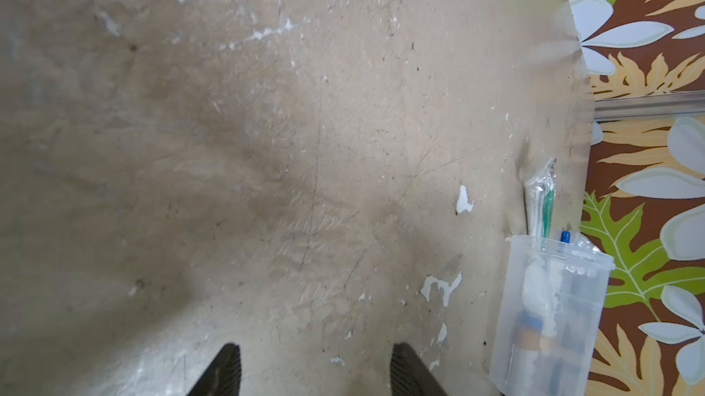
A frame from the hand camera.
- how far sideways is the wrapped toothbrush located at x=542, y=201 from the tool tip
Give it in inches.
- Roughly 9.4 in to the right for the wrapped toothbrush located at x=542, y=201.
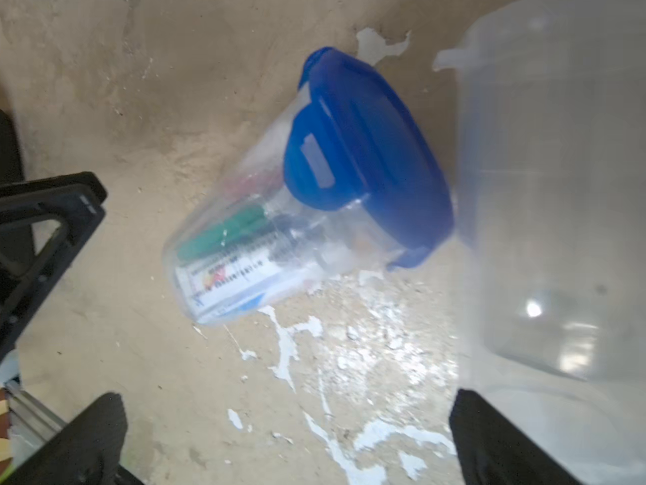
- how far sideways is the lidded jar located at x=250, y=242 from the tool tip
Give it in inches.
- Roughly 0.7 in to the left for the lidded jar located at x=250, y=242.
